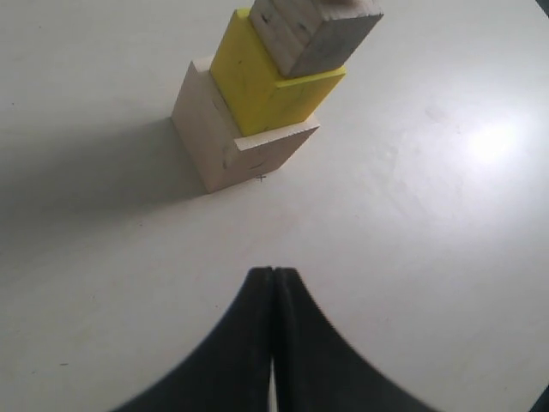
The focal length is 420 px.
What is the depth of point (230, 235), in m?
0.357
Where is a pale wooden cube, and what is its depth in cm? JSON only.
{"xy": [310, 36], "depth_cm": 23.1}
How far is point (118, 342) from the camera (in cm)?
29.3
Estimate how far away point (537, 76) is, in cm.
67.5
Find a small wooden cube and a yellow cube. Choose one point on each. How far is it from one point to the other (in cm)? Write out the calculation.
Small wooden cube: pixel (227, 158), depth ≈ 31.5 cm
Yellow cube: pixel (263, 100), depth ≈ 27.2 cm
Offset in the image plane ≈ 4.4 cm
Depth offset = 31.5 − 27.2 = 4.3 cm
Straight-line distance = √(offset in the image plane² + depth offset²) = √(4.4² + 4.3²) = 6.2 cm
